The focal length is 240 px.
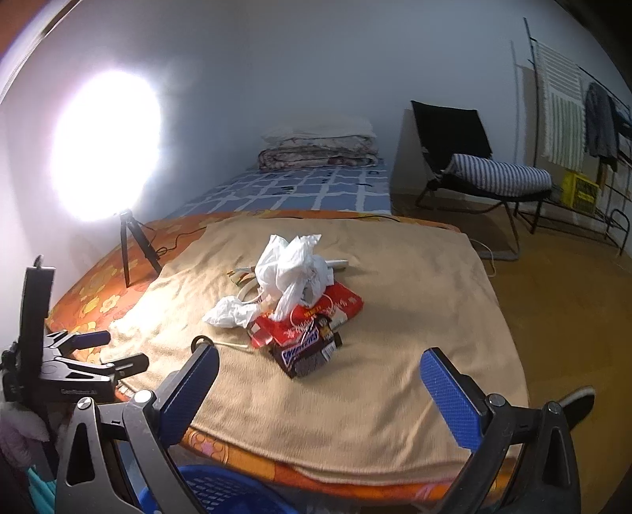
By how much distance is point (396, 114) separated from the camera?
144.3 centimetres

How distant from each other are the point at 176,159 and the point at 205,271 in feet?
2.888

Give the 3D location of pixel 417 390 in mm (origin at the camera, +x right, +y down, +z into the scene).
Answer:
(112, 130, 234)

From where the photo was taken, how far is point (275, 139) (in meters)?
1.309

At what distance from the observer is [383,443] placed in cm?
19.3

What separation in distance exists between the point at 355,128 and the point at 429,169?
49.6 centimetres

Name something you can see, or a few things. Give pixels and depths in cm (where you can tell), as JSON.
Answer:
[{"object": "blue basket", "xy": [221, 490]}, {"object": "striped cushion", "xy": [474, 174], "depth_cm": 76.0}, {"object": "clothes rack", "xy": [536, 99]}, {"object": "white plastic bag", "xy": [292, 269], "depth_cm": 29.4}, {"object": "dark candy wrapper", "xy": [308, 352], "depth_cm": 26.7}, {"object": "red wrapper", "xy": [312, 316]}]

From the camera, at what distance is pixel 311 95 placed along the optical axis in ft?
4.833

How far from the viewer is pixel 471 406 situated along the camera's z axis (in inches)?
2.47

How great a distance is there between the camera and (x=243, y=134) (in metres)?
1.377

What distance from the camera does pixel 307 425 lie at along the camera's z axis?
0.217m

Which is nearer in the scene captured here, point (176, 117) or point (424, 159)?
point (176, 117)

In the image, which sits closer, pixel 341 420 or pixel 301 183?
pixel 341 420

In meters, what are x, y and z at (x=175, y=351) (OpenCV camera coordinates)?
(-0.206, 0.111, 0.299)

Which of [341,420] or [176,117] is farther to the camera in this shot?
[176,117]

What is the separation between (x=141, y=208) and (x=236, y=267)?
2.522ft

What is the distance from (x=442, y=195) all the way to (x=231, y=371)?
1920mm

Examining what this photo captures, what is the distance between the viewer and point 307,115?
4.450 feet
